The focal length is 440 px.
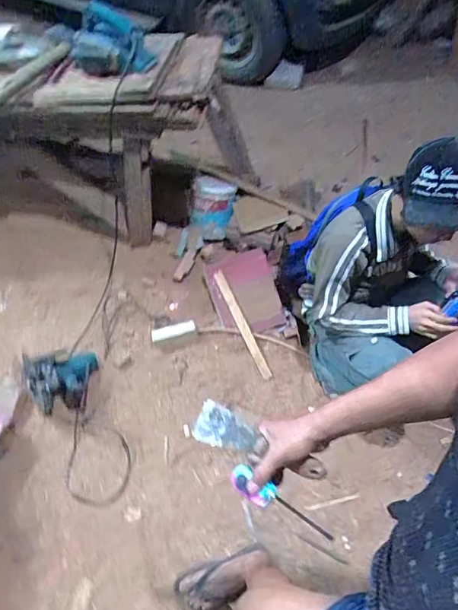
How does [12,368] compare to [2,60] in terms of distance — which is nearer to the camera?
[2,60]

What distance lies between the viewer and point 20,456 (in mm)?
1304

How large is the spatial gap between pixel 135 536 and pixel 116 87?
49.14 inches

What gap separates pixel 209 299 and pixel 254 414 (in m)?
0.442

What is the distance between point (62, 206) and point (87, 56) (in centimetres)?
64.0

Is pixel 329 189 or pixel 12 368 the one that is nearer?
pixel 12 368

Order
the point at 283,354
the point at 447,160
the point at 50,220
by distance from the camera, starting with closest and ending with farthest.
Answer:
the point at 447,160
the point at 283,354
the point at 50,220

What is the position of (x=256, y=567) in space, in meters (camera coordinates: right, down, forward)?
(0.067, 0.648, 1.056)

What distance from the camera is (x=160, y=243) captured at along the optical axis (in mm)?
1745

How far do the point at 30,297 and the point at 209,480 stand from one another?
0.920m

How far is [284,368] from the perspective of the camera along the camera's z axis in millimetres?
1518

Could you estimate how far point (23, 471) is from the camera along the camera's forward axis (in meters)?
1.294

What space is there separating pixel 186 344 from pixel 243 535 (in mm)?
635

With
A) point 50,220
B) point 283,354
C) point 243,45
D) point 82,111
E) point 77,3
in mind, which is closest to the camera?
point 82,111

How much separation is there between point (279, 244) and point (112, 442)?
0.903 meters

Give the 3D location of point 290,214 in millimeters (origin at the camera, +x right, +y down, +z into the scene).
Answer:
(232, -338, 1676)

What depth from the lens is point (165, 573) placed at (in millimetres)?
1204

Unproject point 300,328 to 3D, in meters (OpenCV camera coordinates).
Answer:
(0.255, 0.084, 1.551)

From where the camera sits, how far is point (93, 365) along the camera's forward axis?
148.9 centimetres

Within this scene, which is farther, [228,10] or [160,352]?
[228,10]

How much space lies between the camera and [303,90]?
8.306 feet

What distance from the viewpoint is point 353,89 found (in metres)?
2.552

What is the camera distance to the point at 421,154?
97.7cm
